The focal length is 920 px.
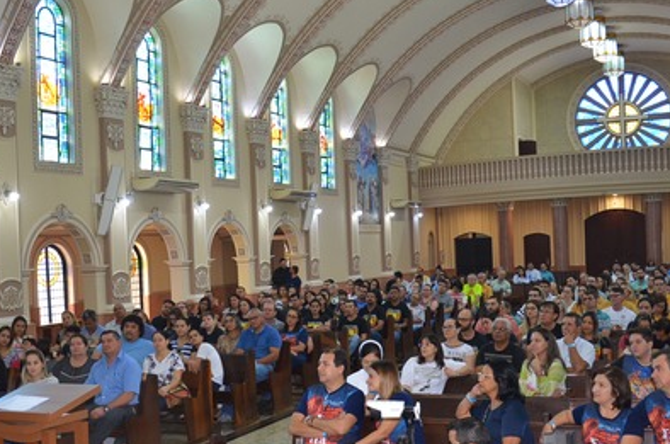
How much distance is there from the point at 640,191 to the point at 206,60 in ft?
49.9

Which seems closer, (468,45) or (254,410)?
(254,410)

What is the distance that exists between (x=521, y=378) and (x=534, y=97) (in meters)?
26.2

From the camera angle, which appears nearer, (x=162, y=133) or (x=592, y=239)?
(x=162, y=133)

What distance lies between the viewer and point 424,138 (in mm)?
29746

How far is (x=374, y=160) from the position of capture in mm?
26977

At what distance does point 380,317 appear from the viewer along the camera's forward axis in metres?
14.2

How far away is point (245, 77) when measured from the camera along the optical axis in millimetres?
20578

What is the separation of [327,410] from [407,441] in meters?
1.84

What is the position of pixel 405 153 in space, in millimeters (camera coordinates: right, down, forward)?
(2226, -2150, 29228)

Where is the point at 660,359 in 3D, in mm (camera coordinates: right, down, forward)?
(1892, 802, 5394)

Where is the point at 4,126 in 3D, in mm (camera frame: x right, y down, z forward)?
(-5138, -1479, 14128)

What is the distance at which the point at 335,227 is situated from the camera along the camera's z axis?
24691mm

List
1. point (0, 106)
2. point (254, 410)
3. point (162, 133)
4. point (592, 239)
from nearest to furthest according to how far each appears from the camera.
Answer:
point (254, 410)
point (0, 106)
point (162, 133)
point (592, 239)

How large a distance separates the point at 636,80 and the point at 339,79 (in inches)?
520

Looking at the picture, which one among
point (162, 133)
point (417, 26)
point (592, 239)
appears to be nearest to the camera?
point (162, 133)

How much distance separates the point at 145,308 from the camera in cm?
2143

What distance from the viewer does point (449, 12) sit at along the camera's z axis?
2426cm

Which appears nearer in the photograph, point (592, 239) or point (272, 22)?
point (272, 22)

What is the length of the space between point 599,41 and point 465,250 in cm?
1066

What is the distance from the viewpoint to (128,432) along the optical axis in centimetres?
820

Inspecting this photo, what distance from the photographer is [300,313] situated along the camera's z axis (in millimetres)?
13558

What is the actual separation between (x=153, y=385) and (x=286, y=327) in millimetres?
4493
